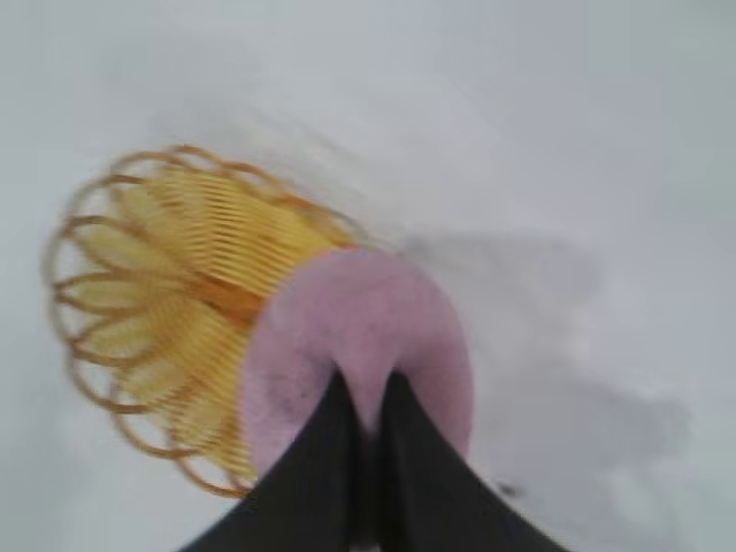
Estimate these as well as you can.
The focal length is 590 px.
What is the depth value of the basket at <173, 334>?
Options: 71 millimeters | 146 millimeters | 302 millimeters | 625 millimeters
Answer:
302 millimeters
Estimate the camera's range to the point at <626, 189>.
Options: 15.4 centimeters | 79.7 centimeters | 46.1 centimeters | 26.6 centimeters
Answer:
26.6 centimeters
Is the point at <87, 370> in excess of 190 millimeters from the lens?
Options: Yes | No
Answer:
Yes
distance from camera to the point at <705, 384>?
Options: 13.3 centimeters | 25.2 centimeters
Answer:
25.2 centimeters
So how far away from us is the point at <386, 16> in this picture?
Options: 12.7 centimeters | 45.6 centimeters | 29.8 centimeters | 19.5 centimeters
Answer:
29.8 centimeters
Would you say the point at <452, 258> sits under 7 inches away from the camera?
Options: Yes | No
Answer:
No
